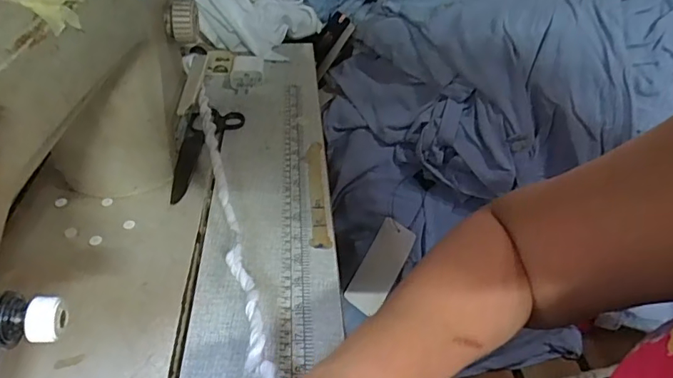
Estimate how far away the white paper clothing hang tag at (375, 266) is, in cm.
60.6
